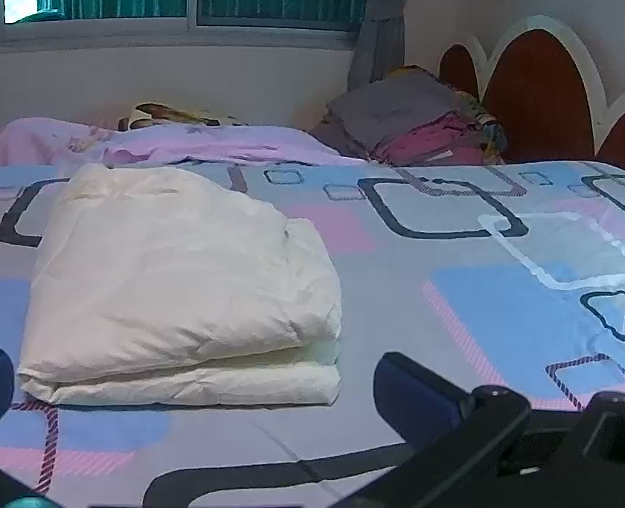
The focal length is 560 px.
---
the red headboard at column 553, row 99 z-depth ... 178.1 centimeters
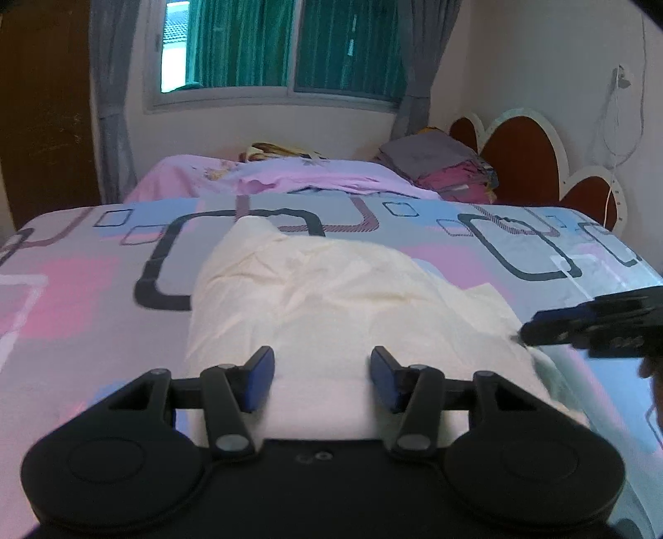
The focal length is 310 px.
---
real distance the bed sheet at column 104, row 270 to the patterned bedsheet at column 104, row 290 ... 4.9 centimeters
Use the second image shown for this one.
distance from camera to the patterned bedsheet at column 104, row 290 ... 31.5 centimeters
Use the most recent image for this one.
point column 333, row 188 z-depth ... 74.6 centimeters
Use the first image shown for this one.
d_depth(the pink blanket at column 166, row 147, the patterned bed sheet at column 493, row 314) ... 49.8 centimeters
